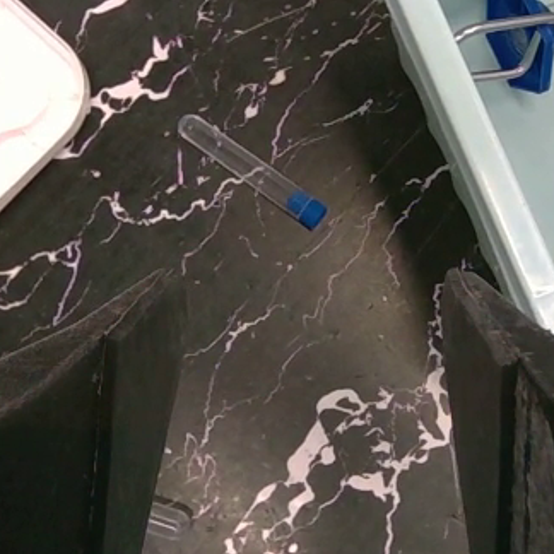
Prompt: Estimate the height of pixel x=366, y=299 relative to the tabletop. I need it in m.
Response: 0.000

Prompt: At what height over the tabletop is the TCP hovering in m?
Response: 0.207

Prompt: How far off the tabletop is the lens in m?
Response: 0.357

